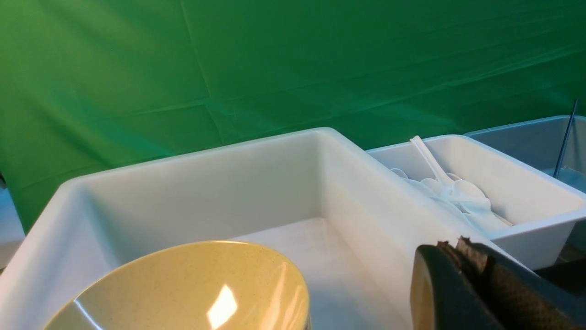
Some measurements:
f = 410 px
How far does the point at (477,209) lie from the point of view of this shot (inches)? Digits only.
24.2
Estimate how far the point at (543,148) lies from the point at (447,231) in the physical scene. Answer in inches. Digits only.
19.3
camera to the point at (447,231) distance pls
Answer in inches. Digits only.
14.2
